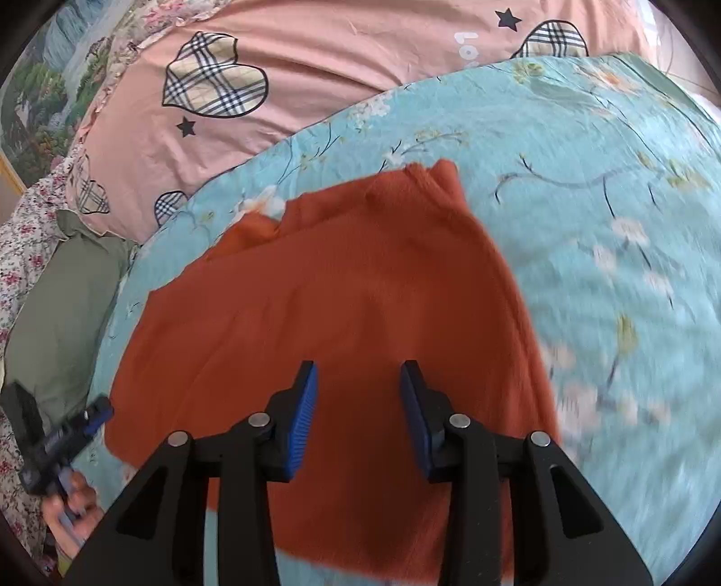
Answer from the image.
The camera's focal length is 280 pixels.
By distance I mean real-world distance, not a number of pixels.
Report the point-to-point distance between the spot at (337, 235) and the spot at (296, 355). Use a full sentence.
Going straight from the spot at (337, 235) to the spot at (296, 355) covers 4.0 inches.
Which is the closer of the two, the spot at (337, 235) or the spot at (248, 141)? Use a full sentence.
For the spot at (337, 235) versus the spot at (248, 141), closer to the camera is the spot at (337, 235).
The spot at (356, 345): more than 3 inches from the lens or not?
Yes
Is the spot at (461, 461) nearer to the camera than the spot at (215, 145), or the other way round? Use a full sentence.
Of the spot at (215, 145) and the spot at (461, 461), the camera is closer to the spot at (461, 461).
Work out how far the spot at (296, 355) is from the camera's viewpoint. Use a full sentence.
The depth of the spot at (296, 355) is 6.9 inches.
